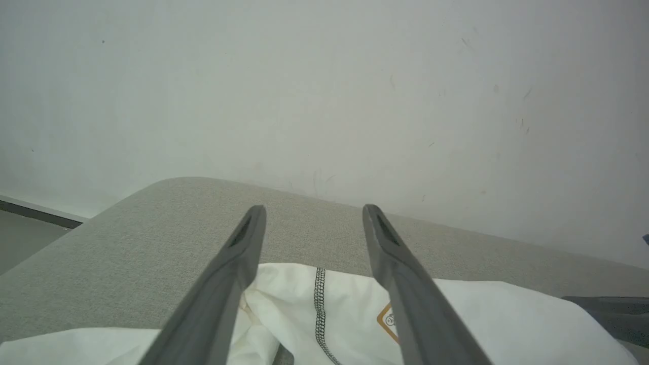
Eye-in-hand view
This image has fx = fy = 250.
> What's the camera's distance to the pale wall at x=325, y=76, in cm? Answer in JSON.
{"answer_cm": 50.2}
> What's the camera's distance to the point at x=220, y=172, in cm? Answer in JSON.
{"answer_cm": 62.6}
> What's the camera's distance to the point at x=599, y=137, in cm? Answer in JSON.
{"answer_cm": 48.2}
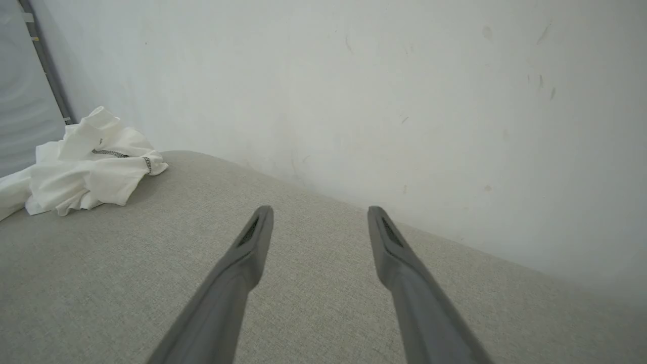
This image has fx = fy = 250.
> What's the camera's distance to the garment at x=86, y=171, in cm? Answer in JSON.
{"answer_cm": 31.4}
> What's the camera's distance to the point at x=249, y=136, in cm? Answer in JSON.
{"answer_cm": 62.6}
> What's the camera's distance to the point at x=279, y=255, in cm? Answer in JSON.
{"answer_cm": 27.2}
